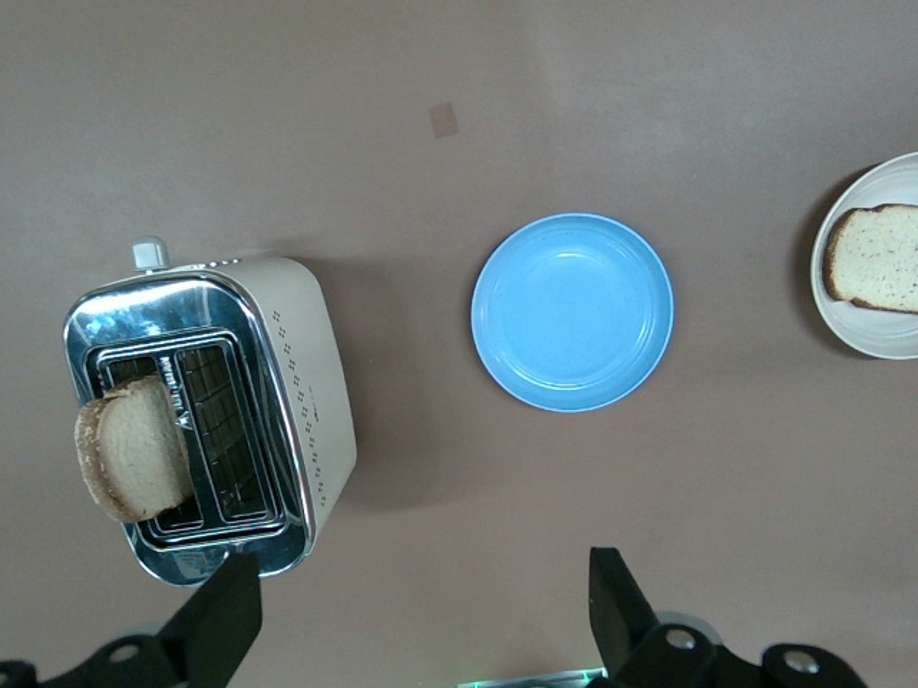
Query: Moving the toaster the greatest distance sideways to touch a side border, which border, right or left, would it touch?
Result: right
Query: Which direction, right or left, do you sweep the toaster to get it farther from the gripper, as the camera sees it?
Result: left
